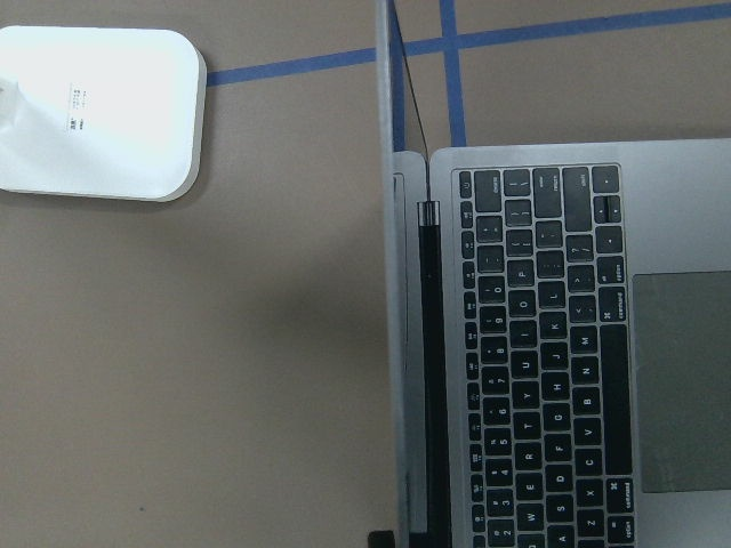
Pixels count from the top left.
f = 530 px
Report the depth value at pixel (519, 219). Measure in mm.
347 millimeters or so.

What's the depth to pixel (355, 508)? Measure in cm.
I'd say 36.3 centimeters.

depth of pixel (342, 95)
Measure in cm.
37.1 centimeters from the camera.

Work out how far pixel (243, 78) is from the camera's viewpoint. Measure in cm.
Approximately 38.0 centimeters.

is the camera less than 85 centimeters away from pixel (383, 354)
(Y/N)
Y

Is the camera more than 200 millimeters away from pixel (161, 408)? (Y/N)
Y

